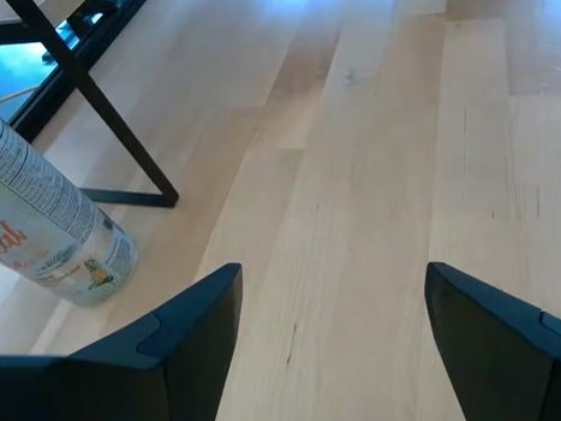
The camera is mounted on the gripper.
Query: Pushing it toward the image centre, which direction does the black metal bar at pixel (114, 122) go: right or left?
Result: Right
Query: Of two statements, 'the black metal bar is left of the centre' and 'the black metal bar is right of the centre', which is false, the first or the second?
Result: The second
